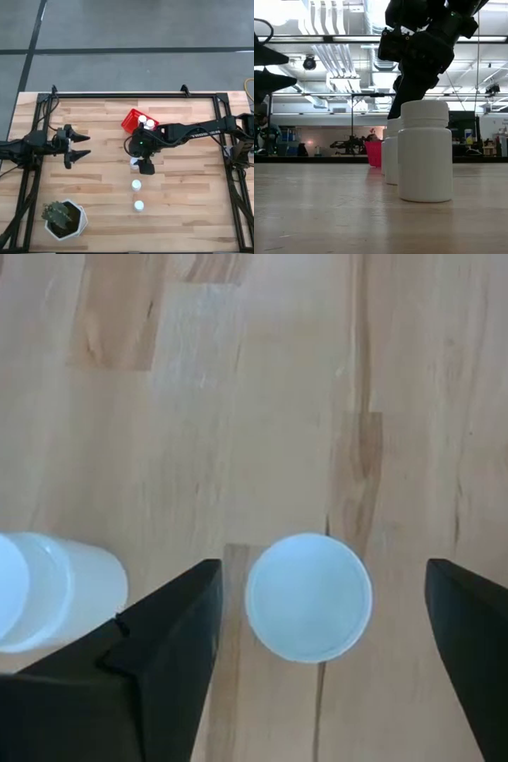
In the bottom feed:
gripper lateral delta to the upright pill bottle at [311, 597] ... Left 5 mm
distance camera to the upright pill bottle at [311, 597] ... 127 mm
